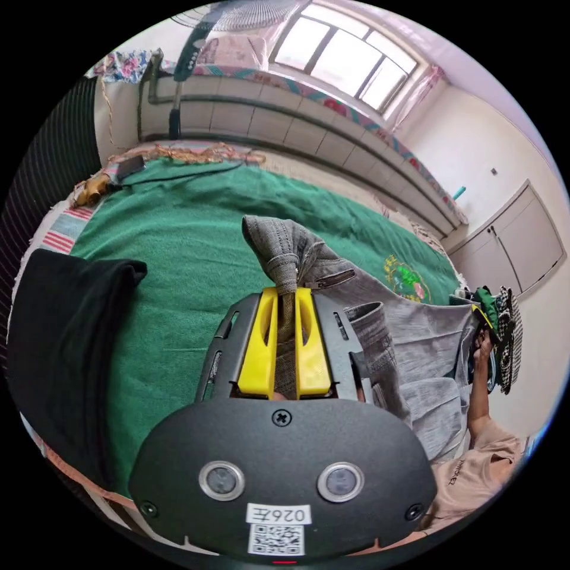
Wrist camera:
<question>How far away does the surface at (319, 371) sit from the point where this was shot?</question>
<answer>Approximately 6.9 centimeters</answer>
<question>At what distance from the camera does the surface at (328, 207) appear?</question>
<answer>Approximately 57.5 centimeters</answer>
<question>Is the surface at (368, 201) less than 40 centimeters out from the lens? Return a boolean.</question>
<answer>False</answer>
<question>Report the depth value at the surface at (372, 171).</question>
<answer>Approximately 129.4 centimeters</answer>
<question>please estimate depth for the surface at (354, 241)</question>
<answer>Approximately 57.6 centimeters</answer>
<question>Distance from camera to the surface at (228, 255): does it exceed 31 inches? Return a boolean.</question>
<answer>False</answer>
